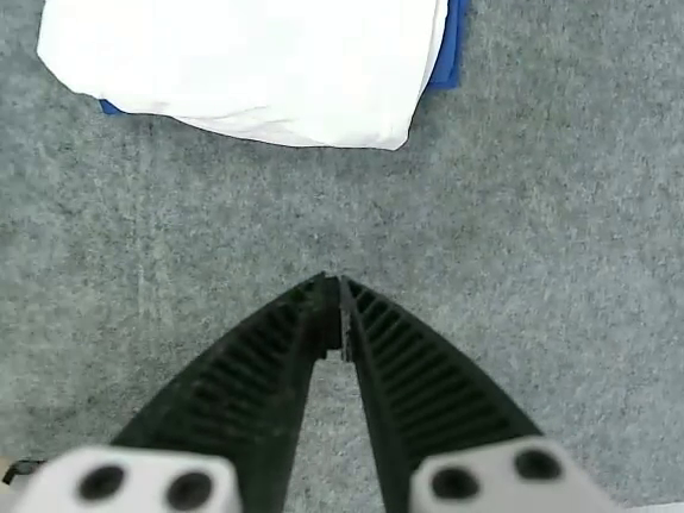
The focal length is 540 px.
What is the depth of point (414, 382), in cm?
9.8
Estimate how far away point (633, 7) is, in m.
0.321
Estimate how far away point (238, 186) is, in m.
0.270
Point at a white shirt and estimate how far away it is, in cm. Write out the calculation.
Position in the image: (250, 37)
Endpoints: (37, 46), (459, 46)
Span in the image = 459 - 37 = 422 px
Real span ~ 18.3 cm
Distance from the camera = focal length * real span / span in the image = 540 * 18.3 / 422 = 23.4 cm
